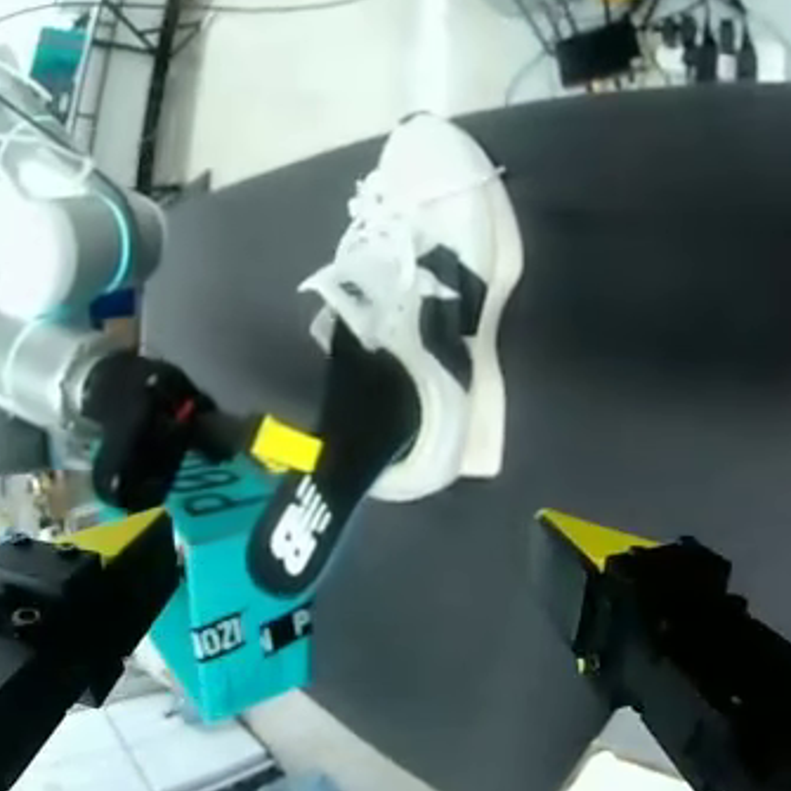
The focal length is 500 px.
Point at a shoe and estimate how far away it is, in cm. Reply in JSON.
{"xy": [419, 282], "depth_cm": 32.3}
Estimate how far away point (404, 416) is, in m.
0.319
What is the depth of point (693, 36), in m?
0.673
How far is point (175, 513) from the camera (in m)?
0.489
